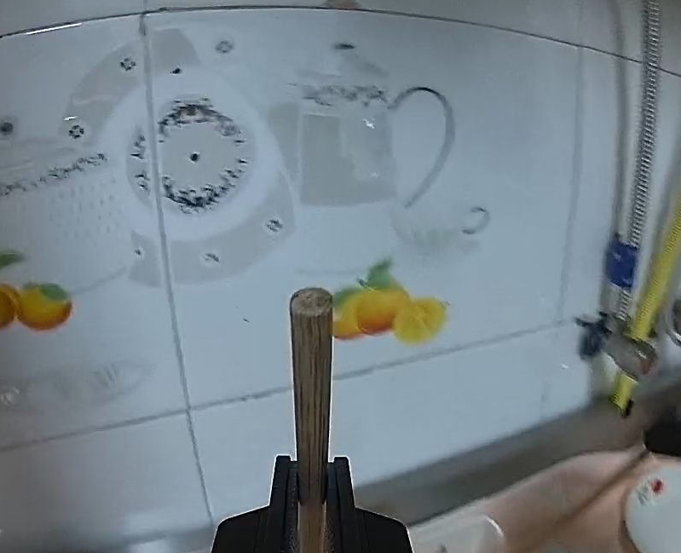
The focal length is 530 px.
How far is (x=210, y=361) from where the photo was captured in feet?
1.074

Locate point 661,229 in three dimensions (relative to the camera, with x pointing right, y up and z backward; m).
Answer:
(0.340, 0.059, -0.482)

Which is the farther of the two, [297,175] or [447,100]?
[447,100]

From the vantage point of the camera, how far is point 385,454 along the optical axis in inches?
16.39

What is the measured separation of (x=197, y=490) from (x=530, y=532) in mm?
351

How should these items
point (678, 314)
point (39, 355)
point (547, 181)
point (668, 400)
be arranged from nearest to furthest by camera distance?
point (39, 355)
point (547, 181)
point (678, 314)
point (668, 400)

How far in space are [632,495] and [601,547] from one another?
2.95 inches

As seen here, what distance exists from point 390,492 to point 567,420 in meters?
0.216

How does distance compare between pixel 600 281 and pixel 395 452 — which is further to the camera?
pixel 600 281

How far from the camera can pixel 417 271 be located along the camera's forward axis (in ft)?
1.219

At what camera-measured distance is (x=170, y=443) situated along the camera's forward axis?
0.333 meters

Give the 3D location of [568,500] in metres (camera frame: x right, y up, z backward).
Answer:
(0.253, -0.237, -0.498)

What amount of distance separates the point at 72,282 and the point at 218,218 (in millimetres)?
94

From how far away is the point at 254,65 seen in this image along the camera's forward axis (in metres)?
0.283

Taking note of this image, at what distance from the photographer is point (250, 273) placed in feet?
1.054

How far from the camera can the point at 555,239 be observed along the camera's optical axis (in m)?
0.420

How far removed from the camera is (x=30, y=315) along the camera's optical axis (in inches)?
10.60

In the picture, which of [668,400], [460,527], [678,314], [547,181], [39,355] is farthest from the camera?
[668,400]

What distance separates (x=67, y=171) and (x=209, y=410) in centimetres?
18.1

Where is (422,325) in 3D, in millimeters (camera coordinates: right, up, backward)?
(61, -36, -389)

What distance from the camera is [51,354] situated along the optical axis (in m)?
0.281

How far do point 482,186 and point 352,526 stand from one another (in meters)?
0.322

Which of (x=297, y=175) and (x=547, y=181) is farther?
(x=547, y=181)
